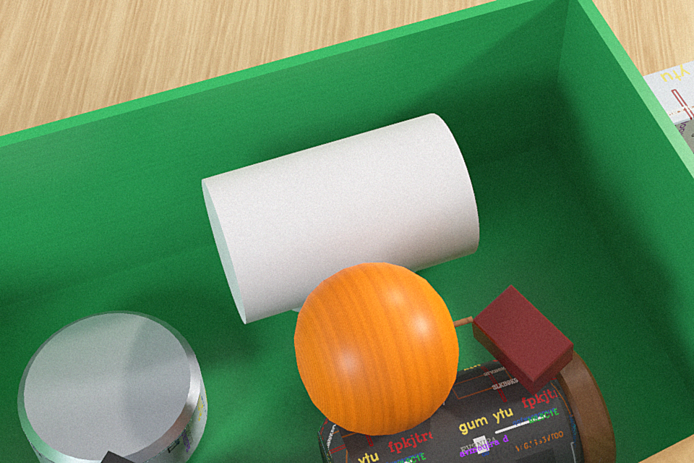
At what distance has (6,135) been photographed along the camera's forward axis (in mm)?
561

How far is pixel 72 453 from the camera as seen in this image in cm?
56.0

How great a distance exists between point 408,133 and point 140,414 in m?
0.18

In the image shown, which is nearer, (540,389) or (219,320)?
(540,389)

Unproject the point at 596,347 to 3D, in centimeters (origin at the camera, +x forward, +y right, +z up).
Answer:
(62.3, 12.4, -5.8)

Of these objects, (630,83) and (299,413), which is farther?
(299,413)

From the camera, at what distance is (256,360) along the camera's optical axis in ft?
2.05

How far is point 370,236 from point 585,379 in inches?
4.40

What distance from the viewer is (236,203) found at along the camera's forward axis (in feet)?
1.80

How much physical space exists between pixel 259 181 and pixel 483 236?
0.512 feet

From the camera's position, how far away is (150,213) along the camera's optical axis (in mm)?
629

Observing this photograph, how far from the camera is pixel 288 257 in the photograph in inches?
21.58

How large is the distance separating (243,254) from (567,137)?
8.28 inches

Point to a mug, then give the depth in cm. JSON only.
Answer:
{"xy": [341, 213], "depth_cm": 55.1}

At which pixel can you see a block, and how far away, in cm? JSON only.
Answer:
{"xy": [522, 340], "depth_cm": 51.8}

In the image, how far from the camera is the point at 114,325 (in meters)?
0.60

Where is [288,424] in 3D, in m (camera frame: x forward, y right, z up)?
(0.603, -0.028, -0.093)

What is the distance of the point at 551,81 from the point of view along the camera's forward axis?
2.147 ft

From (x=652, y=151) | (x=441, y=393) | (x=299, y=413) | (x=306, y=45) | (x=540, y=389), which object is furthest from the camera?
(x=306, y=45)
